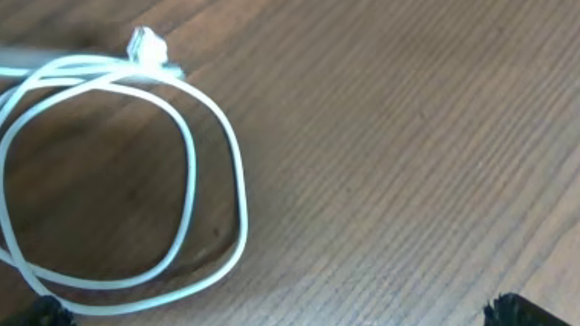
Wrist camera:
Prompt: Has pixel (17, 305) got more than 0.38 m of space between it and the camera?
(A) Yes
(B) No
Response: B

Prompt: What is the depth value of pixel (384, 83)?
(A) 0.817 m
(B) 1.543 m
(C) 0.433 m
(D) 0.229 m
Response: D

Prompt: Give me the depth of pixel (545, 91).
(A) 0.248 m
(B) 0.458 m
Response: A

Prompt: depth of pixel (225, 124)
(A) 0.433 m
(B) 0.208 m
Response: B

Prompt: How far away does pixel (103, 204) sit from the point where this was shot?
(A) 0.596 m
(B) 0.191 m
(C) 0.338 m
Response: B

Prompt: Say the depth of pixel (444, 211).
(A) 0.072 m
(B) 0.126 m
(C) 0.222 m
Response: C

